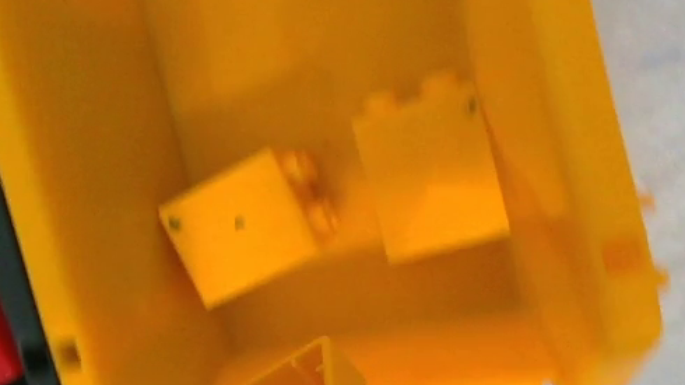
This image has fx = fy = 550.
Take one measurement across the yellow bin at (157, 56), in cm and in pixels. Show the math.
Physical size ≈ 12.3 cm
Edge pixels: (2, 176), (625, 155)
Apparent size = √((625 − 2)² + (176 − 155)²) = 623 px
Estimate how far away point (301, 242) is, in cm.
15.0
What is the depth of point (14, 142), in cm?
11.9
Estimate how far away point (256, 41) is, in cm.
17.7
